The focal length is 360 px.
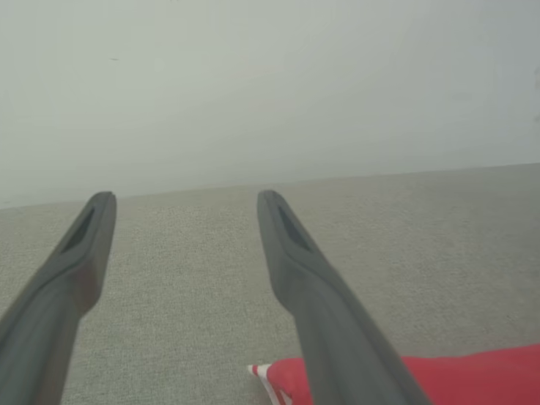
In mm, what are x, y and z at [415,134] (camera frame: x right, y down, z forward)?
(284, -138, 767)

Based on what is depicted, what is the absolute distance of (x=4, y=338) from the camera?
56 millimetres

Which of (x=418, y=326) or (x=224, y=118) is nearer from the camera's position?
(x=418, y=326)

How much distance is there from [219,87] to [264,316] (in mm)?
433

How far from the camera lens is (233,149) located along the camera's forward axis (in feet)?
2.231

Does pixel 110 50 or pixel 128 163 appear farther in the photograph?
pixel 128 163

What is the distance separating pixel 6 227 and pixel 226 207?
0.918ft

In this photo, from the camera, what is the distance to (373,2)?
24.04 inches

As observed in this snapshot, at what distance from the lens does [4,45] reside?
486 mm

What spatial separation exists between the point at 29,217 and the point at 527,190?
65.9cm

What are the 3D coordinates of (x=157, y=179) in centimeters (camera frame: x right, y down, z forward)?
(-21.7, -4.4, 67.3)

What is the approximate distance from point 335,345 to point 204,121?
1.997ft

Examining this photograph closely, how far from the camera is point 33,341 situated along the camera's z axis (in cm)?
5.7

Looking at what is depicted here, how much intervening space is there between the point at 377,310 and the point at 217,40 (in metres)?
0.468

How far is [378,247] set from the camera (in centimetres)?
39.8

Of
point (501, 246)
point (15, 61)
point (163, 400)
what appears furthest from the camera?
point (15, 61)

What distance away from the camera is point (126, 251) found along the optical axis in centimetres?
36.4

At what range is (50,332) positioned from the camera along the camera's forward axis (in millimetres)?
61

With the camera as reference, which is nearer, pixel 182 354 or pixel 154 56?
pixel 182 354

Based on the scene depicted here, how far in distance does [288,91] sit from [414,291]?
42.2 cm

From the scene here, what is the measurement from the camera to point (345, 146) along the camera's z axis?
738 millimetres

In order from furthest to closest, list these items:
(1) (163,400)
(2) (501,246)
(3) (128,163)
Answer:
1. (3) (128,163)
2. (2) (501,246)
3. (1) (163,400)

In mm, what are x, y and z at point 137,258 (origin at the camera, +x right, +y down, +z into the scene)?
(-135, 58, 354)
